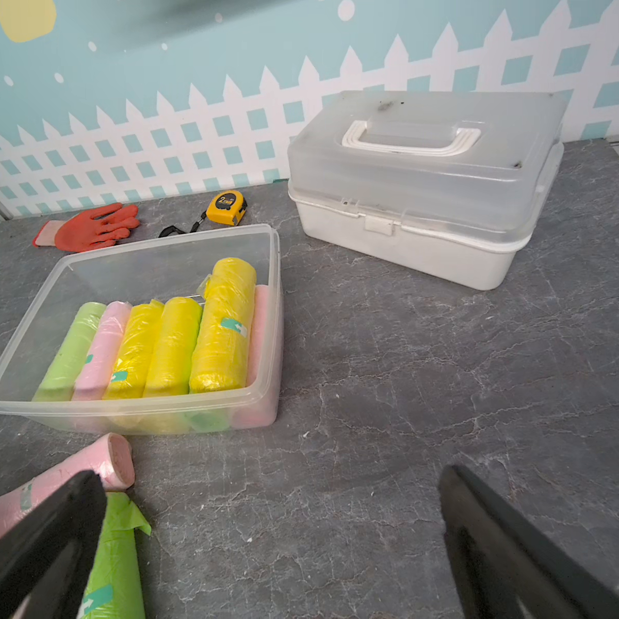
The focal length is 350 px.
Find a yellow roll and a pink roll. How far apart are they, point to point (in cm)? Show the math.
Yellow roll: pixel (218, 372), depth ≈ 29.5 cm
Pink roll: pixel (105, 458), depth ≈ 32.4 cm
Offset in the image plane ≈ 13.7 cm
Depth offset = 32.4 − 29.5 = 2.9 cm
Total distance = √(offset in the image plane² + depth offset²) = √(13.7² + 2.9²) = 14.0 cm
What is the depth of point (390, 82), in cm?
50.7
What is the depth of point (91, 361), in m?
0.400
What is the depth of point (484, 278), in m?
0.366
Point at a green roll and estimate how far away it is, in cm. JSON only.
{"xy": [67, 364], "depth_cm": 40.5}
